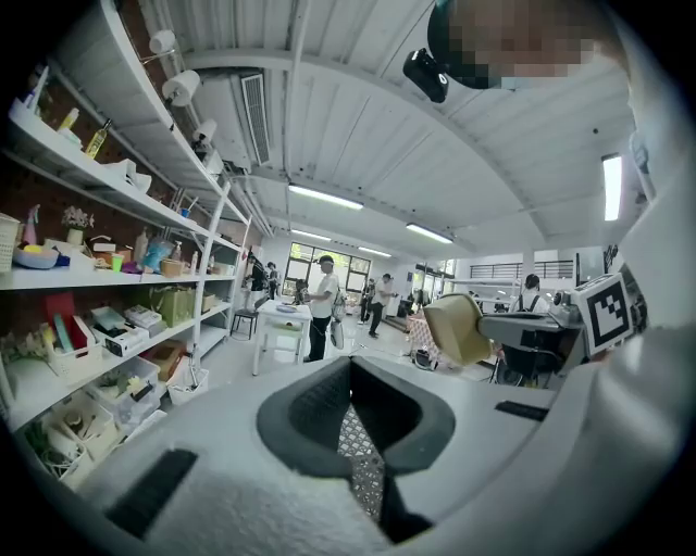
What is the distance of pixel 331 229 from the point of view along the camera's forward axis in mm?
4493

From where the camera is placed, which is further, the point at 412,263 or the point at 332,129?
the point at 412,263

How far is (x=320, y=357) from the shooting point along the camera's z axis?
78.53 inches

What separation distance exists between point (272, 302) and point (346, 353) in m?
1.546

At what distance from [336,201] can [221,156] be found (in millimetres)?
1814

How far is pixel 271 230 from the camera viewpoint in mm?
4503

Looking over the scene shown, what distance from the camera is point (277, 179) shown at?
244.1 cm

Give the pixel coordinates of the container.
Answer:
(458, 330)

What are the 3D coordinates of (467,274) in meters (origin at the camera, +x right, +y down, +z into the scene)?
(4.032, -0.071, 4.867)

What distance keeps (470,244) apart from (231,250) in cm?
531.2

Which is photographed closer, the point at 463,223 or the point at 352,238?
the point at 463,223

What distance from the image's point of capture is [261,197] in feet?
11.271

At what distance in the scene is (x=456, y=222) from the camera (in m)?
2.956

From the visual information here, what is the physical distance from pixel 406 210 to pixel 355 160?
4.990 ft

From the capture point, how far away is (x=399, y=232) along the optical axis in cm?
422.8

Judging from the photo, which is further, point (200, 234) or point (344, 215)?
point (344, 215)

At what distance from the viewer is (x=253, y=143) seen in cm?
143.5

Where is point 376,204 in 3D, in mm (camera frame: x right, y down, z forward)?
(544, -1361, 2943)
